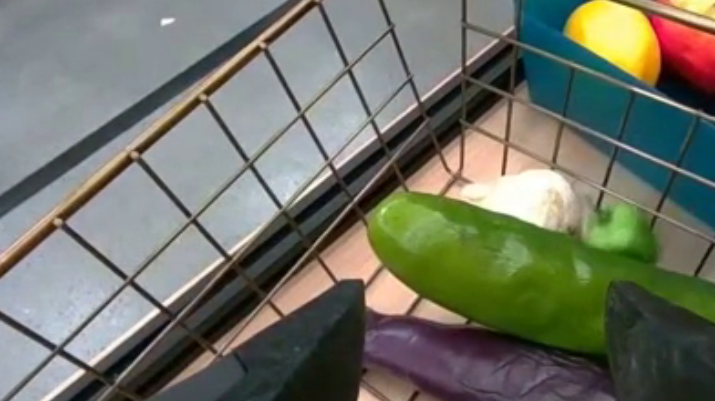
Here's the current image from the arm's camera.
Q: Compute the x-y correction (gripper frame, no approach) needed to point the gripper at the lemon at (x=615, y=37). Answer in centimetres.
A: right: 7.9 centimetres, then up: 3.3 centimetres
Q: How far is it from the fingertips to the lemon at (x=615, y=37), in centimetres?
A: approx 22.9 centimetres
